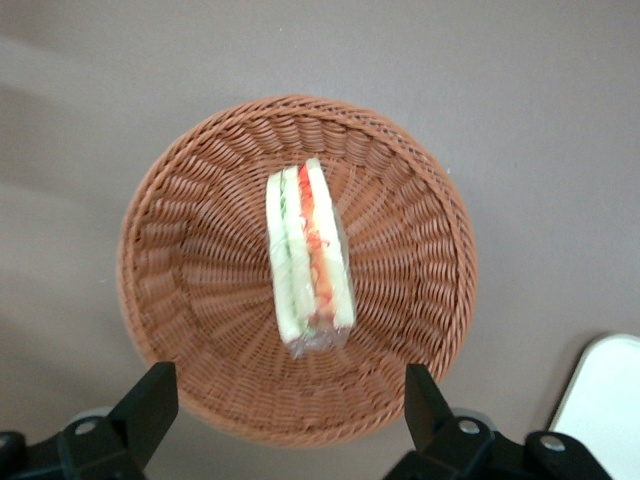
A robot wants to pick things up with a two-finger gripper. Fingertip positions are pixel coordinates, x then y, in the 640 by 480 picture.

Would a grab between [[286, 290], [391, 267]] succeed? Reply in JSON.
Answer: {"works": false, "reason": "finger_hits_object"}

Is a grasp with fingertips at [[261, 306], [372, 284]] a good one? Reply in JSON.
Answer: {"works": true}

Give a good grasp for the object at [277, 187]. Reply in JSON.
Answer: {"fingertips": [[265, 278], [359, 267]]}

